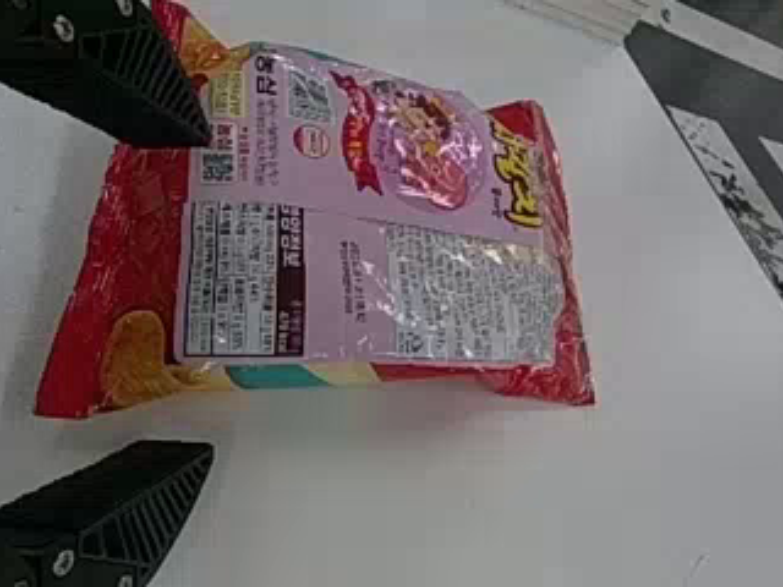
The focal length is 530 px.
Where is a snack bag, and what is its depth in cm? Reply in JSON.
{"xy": [253, 287], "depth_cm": 18.5}
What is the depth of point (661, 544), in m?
0.252
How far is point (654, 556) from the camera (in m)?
0.247
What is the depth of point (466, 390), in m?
0.253
